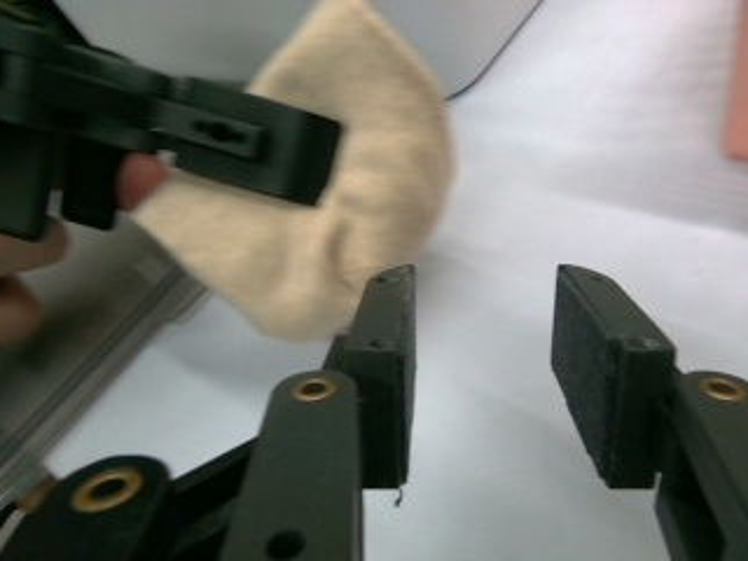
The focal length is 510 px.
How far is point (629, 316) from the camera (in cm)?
8.2
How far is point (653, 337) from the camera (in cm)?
7.5
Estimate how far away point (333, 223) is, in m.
0.136
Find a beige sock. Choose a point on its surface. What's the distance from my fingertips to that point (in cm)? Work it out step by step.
Where the fingertips would meet: at (485, 310), depth ~ 11.2 cm
Beige sock: at (286, 258), depth ~ 13.6 cm
Ahead = object depth - fingertip depth = 13.6 - 11.2 = 2.4 cm
Right of the fingertips ~ -5.1 cm
Down from the fingertips ~ -1.2 cm
Distance = sqrt(ahead**2 + right**2 + down**2) = sqrt(2.4**2 + (-5.1)**2 + (-1.2)**2) = 5.8 cm
